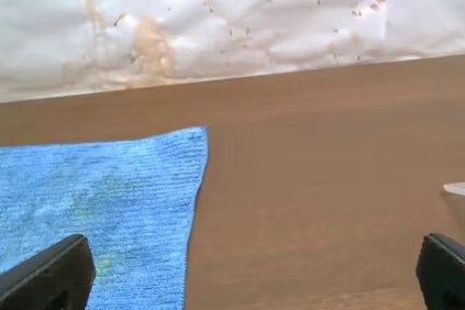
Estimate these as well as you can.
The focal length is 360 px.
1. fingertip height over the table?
164 millimeters
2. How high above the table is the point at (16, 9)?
146 millimeters
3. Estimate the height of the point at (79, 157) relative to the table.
0 millimeters
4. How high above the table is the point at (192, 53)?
49 millimeters
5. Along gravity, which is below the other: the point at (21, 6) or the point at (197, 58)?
the point at (197, 58)
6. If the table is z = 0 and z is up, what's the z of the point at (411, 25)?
58 millimeters
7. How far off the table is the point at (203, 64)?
28 millimeters
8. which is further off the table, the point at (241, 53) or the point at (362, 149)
the point at (241, 53)
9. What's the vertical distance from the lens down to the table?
244 millimeters
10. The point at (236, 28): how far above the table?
82 millimeters
